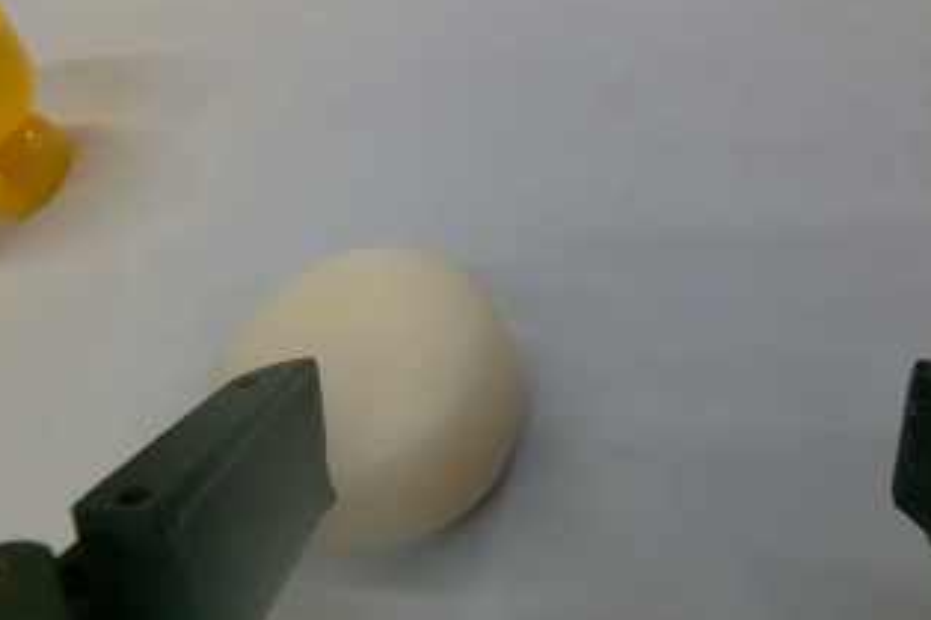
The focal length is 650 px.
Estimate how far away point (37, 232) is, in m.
0.24
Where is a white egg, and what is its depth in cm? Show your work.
Location: (386, 312)
Opposite edges: (313, 268), (465, 512)
Size in pixels = √((465 - 313)² + (512 - 268)²) = 287 px
Actual size ≈ 7.0 cm
Depth = focal length · actual size / size in pixels = 650 · 7.0 / 287 = 15.9 cm
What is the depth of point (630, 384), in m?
0.17
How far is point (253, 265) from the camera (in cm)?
21.1
